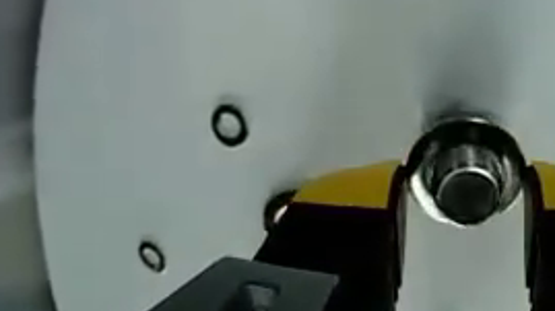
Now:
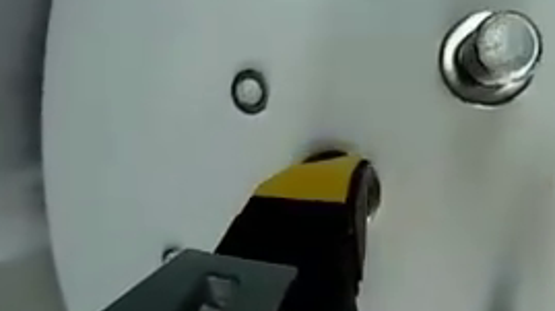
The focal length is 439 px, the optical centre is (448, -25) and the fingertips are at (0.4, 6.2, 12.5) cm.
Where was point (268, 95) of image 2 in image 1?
[248, 130]
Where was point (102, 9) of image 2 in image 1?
[94, 11]
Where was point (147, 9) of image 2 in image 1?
[137, 22]
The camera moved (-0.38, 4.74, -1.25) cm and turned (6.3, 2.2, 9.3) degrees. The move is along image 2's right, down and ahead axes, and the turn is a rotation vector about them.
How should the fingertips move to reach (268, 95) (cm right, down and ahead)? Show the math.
Match in image 1: (248, 130)
Lens distortion: too large to triangulate
Estimated depth ≈ 16.3 cm
Right of the camera ≈ -7.3 cm
Down from the camera ≈ 4.9 cm
From the fingertips = (right, down, depth) − fingertips = (-7.3, 4.9, 16.3) − (0.4, 6.2, 12.5) = (-7.7, -1.3, 3.8) cm
Between the fingers? no
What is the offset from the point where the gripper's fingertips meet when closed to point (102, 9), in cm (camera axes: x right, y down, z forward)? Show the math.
Match in image 1: (94, 11)
Lens distortion: too large to triangulate
Estimated depth ≈ 17.2 cm
Right of the camera ≈ -17.7 cm
Down from the camera ≈ 1.7 cm
From the fingertips = (right, down, depth) − fingertips = (-17.7, 1.7, 17.2) − (0.4, 6.2, 12.5) = (-18.1, -4.5, 4.7) cm
Between the fingers? no
